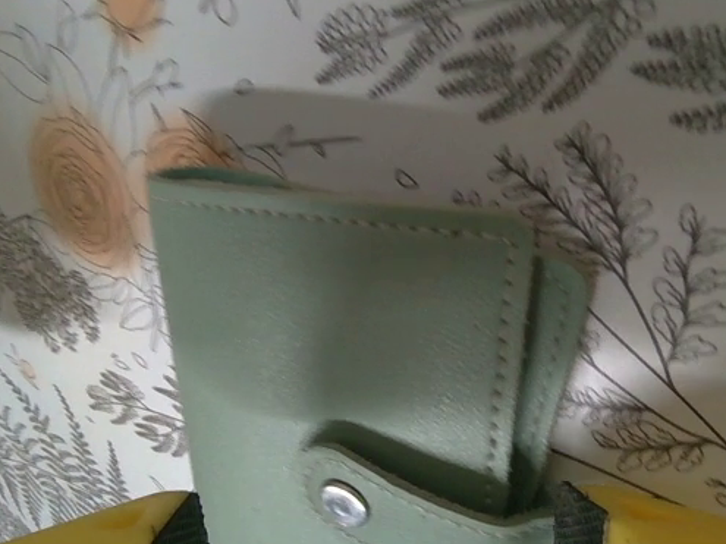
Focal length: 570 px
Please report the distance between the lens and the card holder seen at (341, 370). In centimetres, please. Approximately 9.8 centimetres.
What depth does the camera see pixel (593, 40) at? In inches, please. 2.9 inches or so.
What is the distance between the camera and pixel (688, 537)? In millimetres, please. About 69 millimetres.
